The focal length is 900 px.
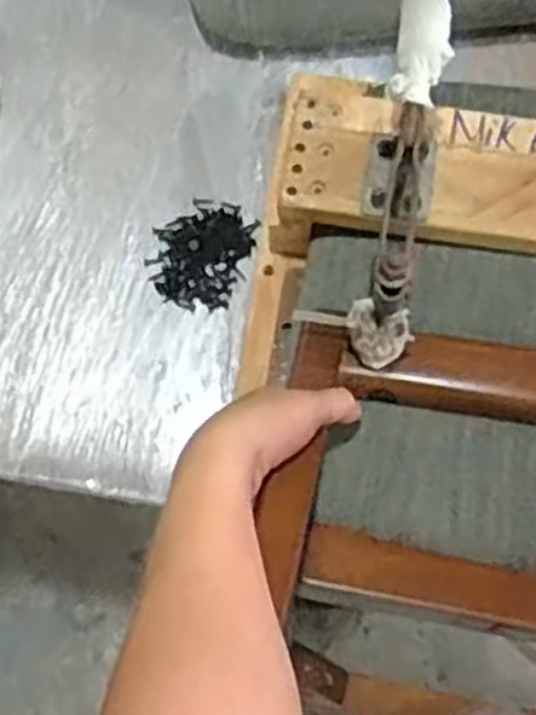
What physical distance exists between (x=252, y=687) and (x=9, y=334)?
440mm

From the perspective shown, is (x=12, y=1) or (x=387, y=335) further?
(x=12, y=1)

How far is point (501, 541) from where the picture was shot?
0.63m

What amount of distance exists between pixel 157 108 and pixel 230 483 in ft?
1.45

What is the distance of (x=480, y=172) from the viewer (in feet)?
2.19

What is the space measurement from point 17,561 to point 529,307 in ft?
3.48

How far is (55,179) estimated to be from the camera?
80.1cm

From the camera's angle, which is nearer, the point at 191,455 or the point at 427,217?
the point at 191,455

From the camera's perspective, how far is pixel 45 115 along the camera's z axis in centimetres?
82.1

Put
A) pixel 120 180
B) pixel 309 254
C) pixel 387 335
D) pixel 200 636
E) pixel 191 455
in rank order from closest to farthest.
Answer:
1. pixel 200 636
2. pixel 191 455
3. pixel 387 335
4. pixel 309 254
5. pixel 120 180

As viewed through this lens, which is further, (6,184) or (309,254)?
(6,184)

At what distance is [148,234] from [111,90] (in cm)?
15.0

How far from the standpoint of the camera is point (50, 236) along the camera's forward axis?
0.79 m

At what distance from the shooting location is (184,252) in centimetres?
77.8

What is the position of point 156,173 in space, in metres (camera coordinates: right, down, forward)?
(-0.099, -0.163, 0.803)

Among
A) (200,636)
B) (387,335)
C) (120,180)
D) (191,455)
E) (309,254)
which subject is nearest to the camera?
(200,636)

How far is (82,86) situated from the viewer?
0.83m

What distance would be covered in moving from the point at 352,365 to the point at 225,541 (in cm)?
21.5

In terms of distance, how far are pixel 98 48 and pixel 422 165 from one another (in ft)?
1.16

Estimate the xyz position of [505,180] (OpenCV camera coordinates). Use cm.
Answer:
(17.7, -13.2, 67.0)

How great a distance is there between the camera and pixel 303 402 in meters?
0.57

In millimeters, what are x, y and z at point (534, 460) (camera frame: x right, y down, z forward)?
(187, 72, 635)

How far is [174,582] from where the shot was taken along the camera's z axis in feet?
1.42
